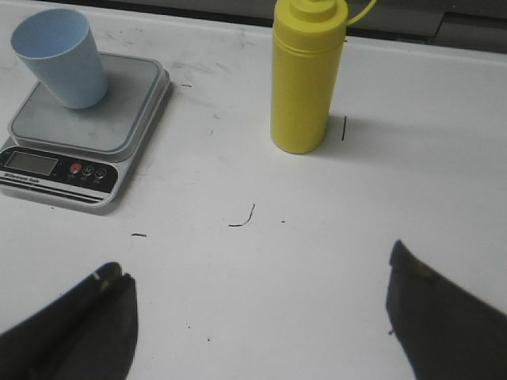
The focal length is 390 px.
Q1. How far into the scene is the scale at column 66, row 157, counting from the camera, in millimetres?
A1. approximately 424 millimetres

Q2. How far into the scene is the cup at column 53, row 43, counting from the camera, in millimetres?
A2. approximately 415 millimetres

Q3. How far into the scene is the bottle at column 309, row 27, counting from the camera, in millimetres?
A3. approximately 307 millimetres

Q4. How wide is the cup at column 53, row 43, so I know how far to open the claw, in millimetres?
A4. approximately 70 millimetres

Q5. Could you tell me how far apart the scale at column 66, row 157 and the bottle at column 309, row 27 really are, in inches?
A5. approximately 11.3 inches

